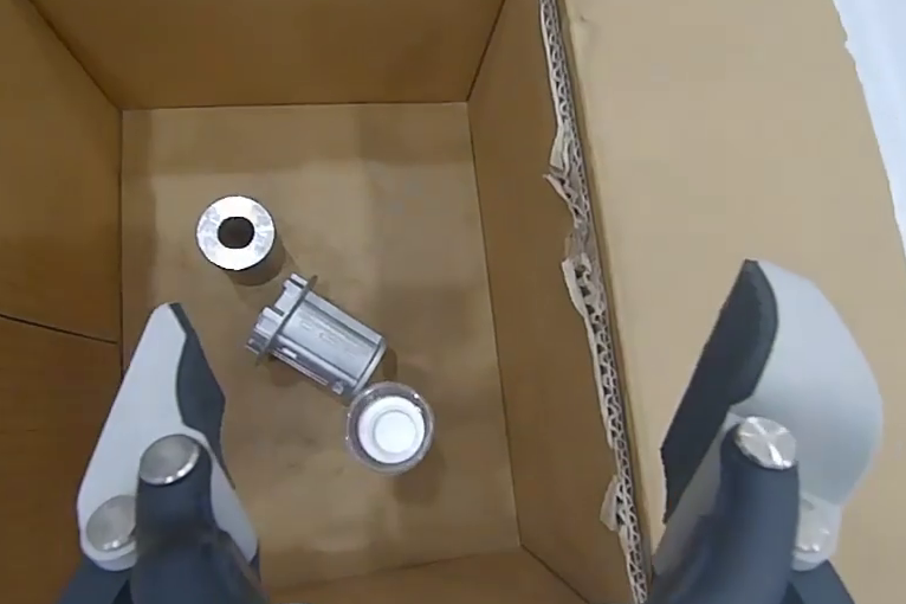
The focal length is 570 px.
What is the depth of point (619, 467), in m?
0.202
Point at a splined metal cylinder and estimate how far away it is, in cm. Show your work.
Pixel: (233, 232)
Opposite edges: (224, 269), (263, 205)
Size in pixels = sqrt((263 - 224)**2 + (269 - 205)**2) = 75 px
True size ~ 3.7 cm
Depth = focal length * true size / size in pixels = 570 * 3.7 / 75 = 28.1 cm
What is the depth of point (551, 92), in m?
0.233
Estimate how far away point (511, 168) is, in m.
0.295
